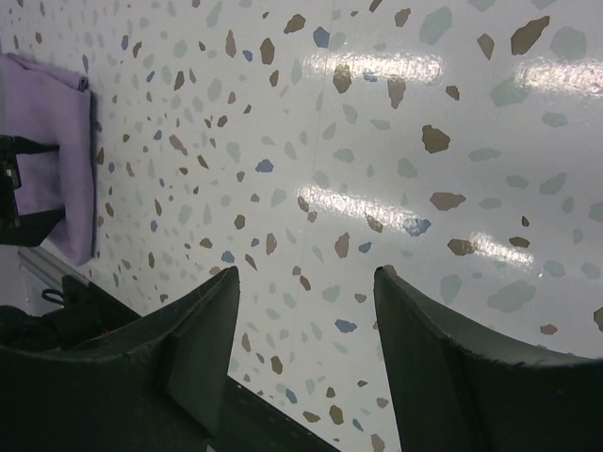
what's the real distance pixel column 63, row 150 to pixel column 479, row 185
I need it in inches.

19.6 inches

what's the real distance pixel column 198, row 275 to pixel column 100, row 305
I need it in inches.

9.4 inches

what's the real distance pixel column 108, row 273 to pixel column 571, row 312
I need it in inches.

20.6 inches

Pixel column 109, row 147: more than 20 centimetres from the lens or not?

Yes

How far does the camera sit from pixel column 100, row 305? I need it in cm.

I'd estimate 53.3 centimetres.

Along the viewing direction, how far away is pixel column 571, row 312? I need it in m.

It's about 0.205 metres away.

